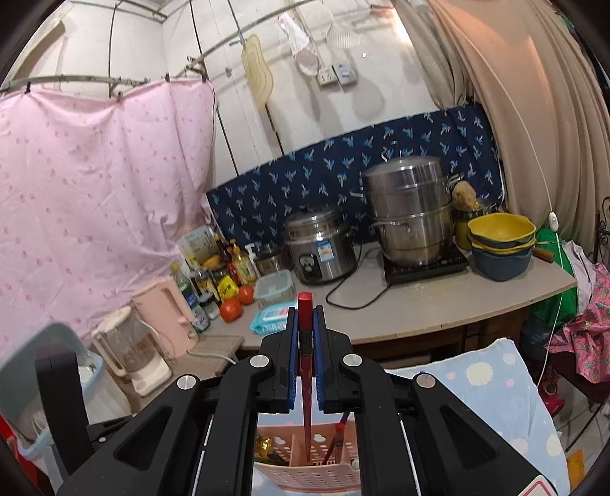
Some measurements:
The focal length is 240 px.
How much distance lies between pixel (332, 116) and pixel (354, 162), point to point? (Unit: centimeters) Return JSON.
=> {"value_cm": 28.4}
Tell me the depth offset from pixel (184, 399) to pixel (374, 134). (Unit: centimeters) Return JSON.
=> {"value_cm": 82.2}
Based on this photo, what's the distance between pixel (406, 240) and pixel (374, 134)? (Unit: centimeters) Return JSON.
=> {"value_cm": 51.1}
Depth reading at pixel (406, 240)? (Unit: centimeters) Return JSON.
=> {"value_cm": 66.8}
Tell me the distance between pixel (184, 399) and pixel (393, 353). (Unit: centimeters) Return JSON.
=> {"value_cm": 73.1}
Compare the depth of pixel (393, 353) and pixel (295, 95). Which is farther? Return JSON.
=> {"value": "pixel (295, 95)"}
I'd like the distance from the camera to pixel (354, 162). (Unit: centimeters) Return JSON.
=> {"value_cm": 94.5}
